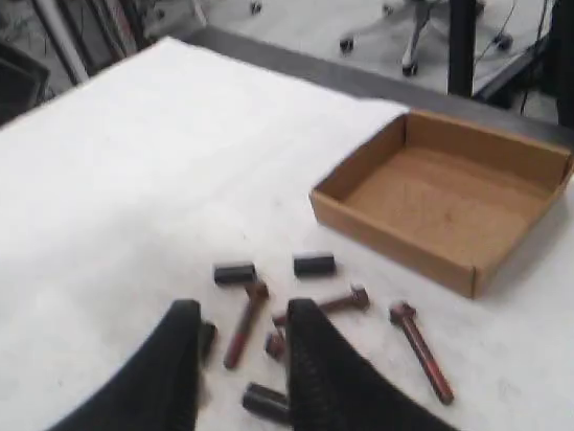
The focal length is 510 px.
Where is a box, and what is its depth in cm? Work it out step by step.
Pixel: (390, 240)
Endpoints: (362, 145), (530, 230)
Size in pixels = √((530 − 362)² + (230 − 145)²) = 188 px
Actual size ≈ 17.0 cm
Depth = focal length × actual size ÷ size in pixels = 510 × 17.0 ÷ 188 = 46.1 cm
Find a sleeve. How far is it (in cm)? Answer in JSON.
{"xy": [314, 265], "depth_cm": 43.3}
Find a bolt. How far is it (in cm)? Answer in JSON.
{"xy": [244, 322], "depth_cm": 41.0}
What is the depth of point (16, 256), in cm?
54.3
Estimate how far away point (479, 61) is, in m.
1.824
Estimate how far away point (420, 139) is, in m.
0.534
